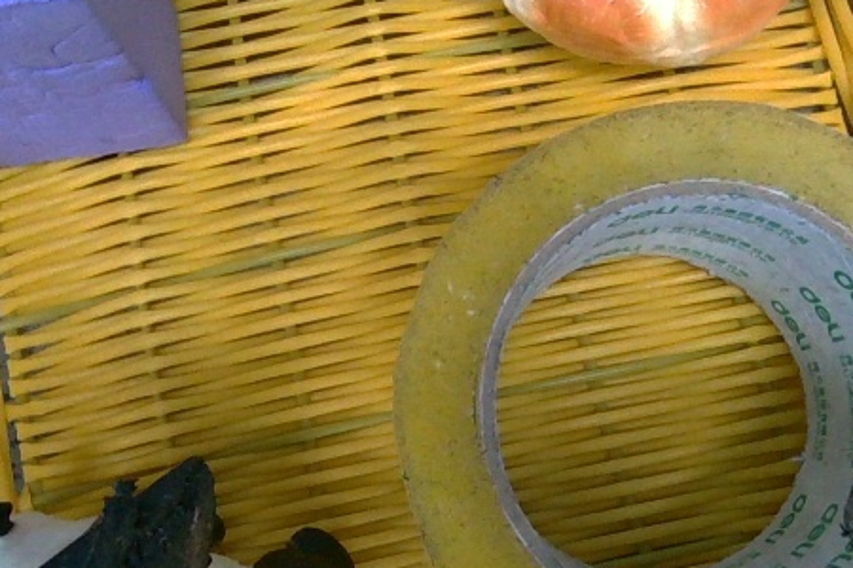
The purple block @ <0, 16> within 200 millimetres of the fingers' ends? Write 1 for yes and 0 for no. 1
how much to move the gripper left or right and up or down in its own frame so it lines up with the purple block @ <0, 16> left 88 millimetres, then up 52 millimetres
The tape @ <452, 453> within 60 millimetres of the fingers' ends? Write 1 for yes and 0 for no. 1
